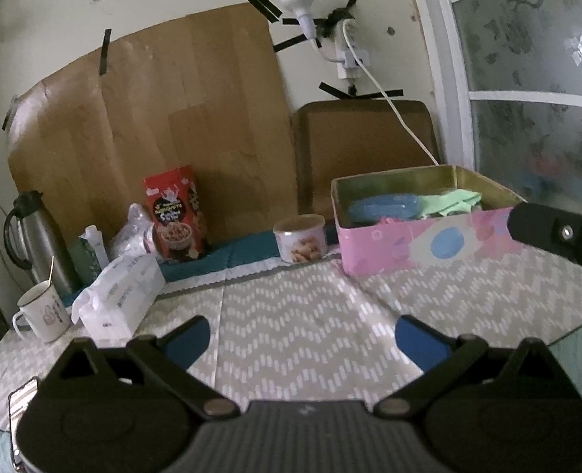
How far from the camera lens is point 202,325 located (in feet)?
0.426

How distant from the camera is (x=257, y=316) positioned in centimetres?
34.5

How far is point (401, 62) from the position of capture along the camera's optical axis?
0.613 metres

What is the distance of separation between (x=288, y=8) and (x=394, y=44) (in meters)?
0.291

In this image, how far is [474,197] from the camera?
1.425 ft

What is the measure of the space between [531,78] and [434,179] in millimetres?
324

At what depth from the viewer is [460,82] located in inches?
22.86

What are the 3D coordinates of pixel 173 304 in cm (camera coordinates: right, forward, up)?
(-17.4, 40.7, -9.9)

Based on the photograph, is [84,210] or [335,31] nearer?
[335,31]

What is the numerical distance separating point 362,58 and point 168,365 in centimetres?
65.8

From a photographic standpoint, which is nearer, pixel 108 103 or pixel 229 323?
pixel 229 323

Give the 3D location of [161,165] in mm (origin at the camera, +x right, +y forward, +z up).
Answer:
(-290, 606, 159)

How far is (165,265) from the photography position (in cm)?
56.0

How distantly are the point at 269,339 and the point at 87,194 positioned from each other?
0.588m

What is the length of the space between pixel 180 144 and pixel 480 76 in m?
0.707

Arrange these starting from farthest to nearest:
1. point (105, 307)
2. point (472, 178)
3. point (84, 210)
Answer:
point (84, 210) → point (472, 178) → point (105, 307)

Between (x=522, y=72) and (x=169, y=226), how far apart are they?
2.547 feet

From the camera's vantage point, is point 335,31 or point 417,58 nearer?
point 335,31

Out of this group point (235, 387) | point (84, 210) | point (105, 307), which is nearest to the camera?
point (235, 387)

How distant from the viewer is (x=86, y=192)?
58.7 centimetres

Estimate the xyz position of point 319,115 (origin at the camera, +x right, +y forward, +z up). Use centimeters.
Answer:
(5.9, 61.1, 26.5)

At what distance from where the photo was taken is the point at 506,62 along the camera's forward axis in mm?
420

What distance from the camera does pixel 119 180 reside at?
599 mm
